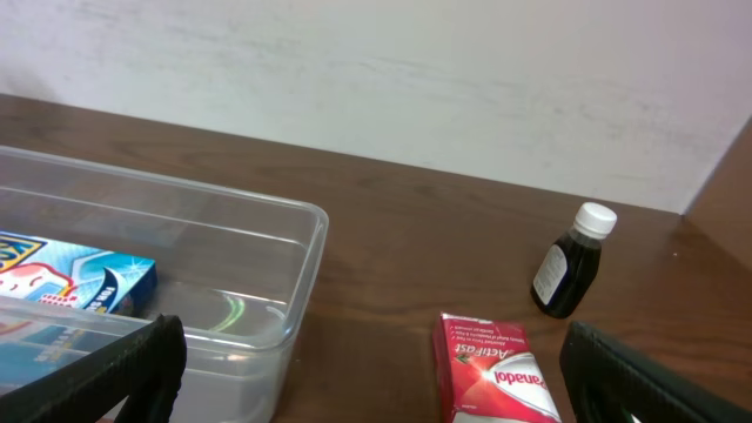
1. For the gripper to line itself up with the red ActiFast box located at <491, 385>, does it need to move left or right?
right
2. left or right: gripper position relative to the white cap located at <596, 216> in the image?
left
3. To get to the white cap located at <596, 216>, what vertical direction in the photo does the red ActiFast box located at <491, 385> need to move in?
up
